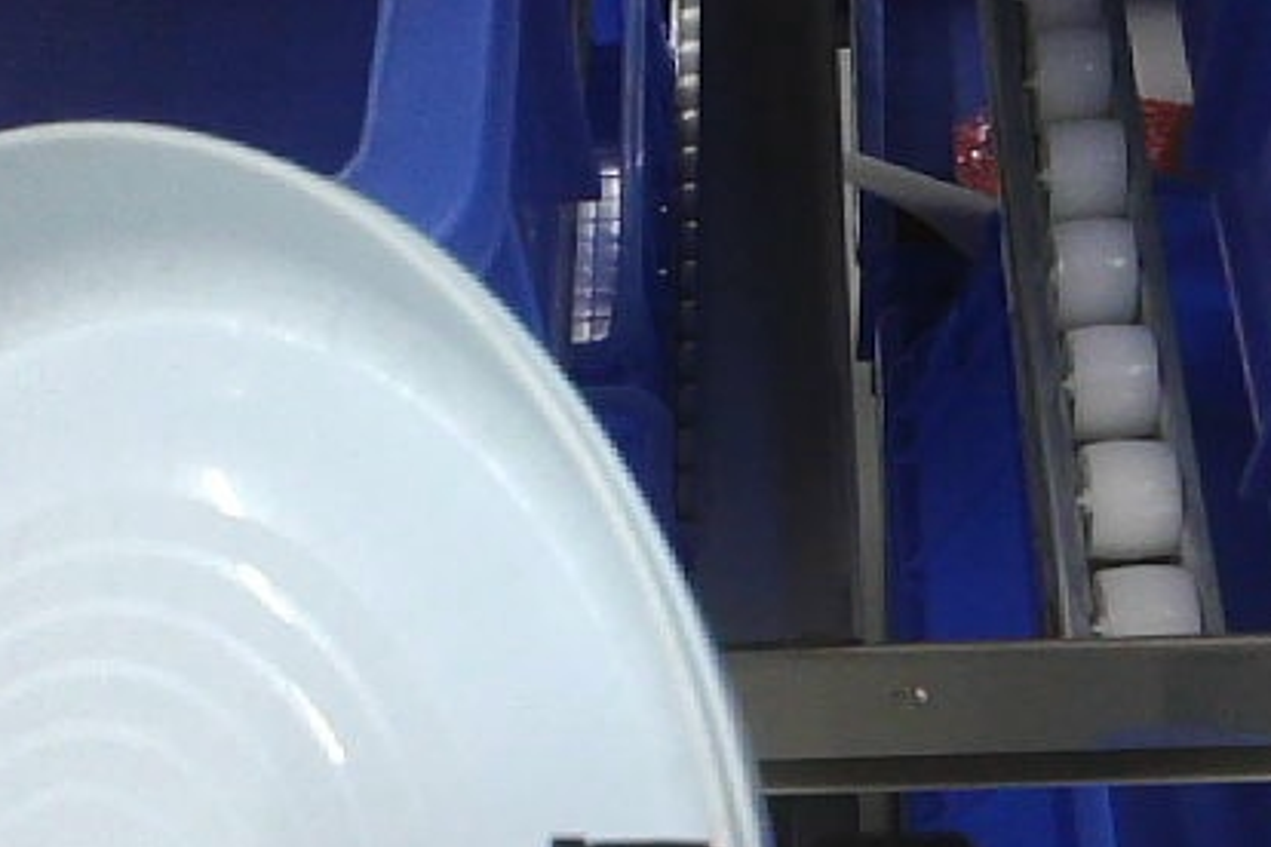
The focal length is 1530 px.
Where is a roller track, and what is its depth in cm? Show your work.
Pixel: (1106, 314)
Edge pixels: (1009, 253), (1155, 233)
Span in the image = √((1155 − 1009)² + (253 − 233)²) = 147 px
Physical span ≈ 3.9 cm
Depth = focal length × physical span ÷ span in the image = 1530 × 3.9 ÷ 147 = 40.6 cm
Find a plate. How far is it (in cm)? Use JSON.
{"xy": [142, 768], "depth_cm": 15.7}
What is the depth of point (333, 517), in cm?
15.2
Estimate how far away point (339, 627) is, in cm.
15.0
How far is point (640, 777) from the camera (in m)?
0.13
